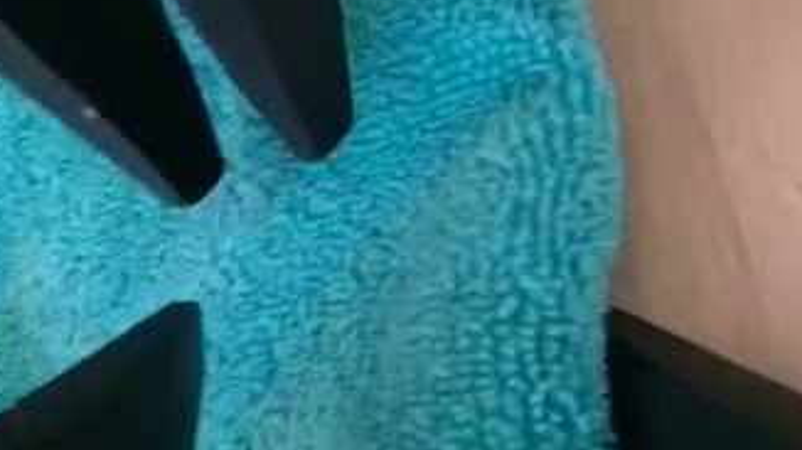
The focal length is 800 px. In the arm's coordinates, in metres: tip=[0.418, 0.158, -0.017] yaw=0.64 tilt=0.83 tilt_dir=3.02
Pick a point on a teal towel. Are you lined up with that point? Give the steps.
Teal towel: at (412, 256)
Going straight down, the gripper lands at: (416, 344)
Offset right in the picture ≈ 0.001 m
Offset up in the picture ≈ 0.012 m
Picture right, in the arm's axes = (cos(yaw), sin(yaw)) = (cos(0.64), sin(0.64)) = (0.802, 0.597)
Picture up, in the arm's axes = (-sin(yaw), cos(yaw)) = (-0.597, 0.802)
Move = offset right × picture right + offset up × picture up = 0.001 × (0.802, 0.597) + 0.012 × (-0.597, 0.802) = (-0.006, 0.010) m
New position = tip + move = (0.418, 0.158) + (-0.006, 0.010) = (0.412, 0.168) m
Distance to move = √((-0.006)² + 0.010²) = 0.012 m
Lined up (within 0.02 m)? 0.012 < 0.02, so yes
